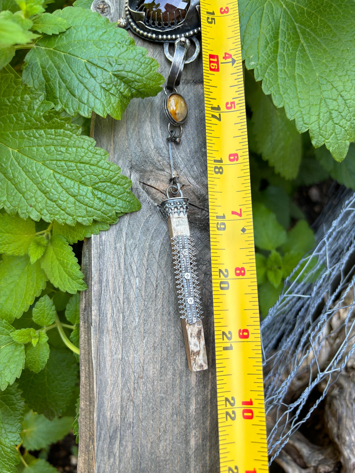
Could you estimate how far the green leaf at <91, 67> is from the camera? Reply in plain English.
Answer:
From the lens, the green leaf at <91, 67> is about 21.9 cm away.
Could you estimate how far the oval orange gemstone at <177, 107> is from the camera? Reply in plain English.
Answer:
From the lens, the oval orange gemstone at <177, 107> is about 23.3 cm away.
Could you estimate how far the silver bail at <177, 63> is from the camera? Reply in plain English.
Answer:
From the lens, the silver bail at <177, 63> is about 23.1 cm away.
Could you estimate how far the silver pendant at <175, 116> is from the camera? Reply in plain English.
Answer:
From the lens, the silver pendant at <175, 116> is about 23.3 cm away.
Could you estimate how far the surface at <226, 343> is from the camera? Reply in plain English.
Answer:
From the lens, the surface at <226, 343> is about 22.0 cm away.
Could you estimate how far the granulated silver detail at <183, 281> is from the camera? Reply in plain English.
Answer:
From the lens, the granulated silver detail at <183, 281> is about 21.9 cm away.
